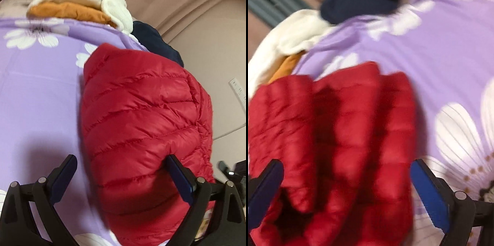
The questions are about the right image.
The point at column 269, row 78 is how far from the camera? Tell me briefly.
Answer: Depth: 0.563 m.
Based on this photo, what's the distance between the jacket at pixel column 337, row 150 and the point at column 269, row 78? Tell me briefly.
Answer: About 0.579 m apart.
From this vantage point, how far off is the jacket at pixel column 337, row 150? Tell me briefly.
Answer: 0.163 m or so.
Estimate how far from the lens the point at column 429, row 29 is. Tell me briefly.
Answer: Approximately 0.275 m.
Checking: how far is the point at column 288, row 228 from my camera right now? Tell me briefly.
Answer: Around 0.128 m.
How far does the camera sit from the point at column 464, row 106? Tell me briefly.
Answer: I'd estimate 0.176 m.
